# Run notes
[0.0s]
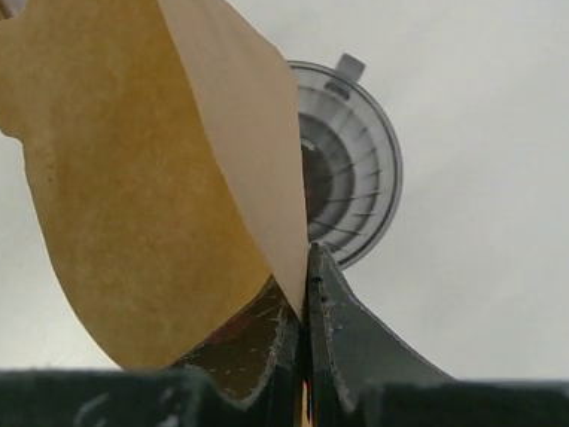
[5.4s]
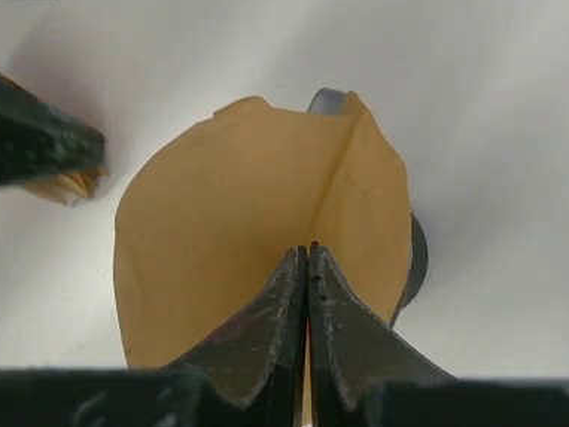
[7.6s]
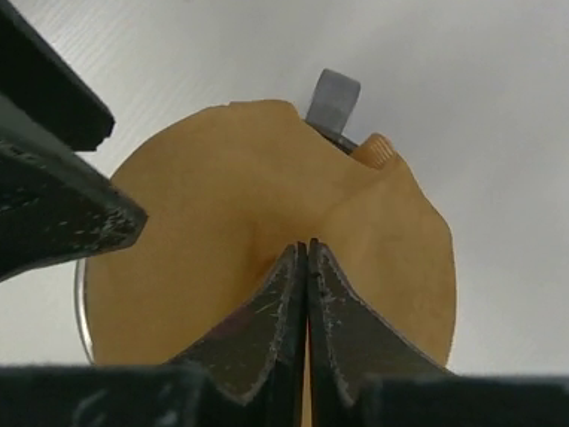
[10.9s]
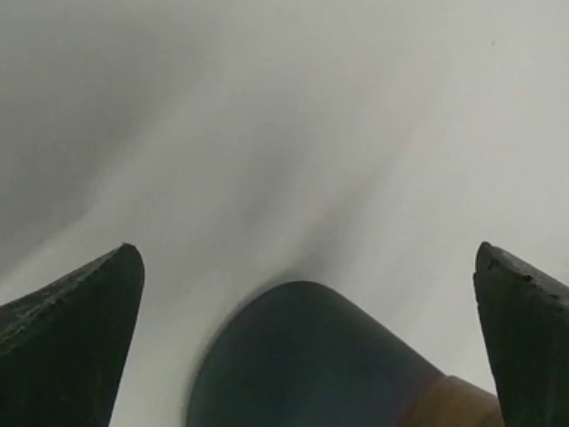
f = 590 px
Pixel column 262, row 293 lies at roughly 9 in from the camera.
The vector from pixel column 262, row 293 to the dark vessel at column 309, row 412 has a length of 2 in.
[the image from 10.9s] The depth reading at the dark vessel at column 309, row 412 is 8 in.
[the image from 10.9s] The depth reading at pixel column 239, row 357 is 8 in.
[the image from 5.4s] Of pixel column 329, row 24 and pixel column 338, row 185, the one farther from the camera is pixel column 329, row 24.
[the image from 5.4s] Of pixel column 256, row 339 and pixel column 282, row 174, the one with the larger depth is pixel column 282, row 174.
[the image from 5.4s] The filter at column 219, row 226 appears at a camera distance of 7 in.
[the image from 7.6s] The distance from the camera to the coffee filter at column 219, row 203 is 6 in.
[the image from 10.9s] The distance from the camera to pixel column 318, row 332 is 8 in.
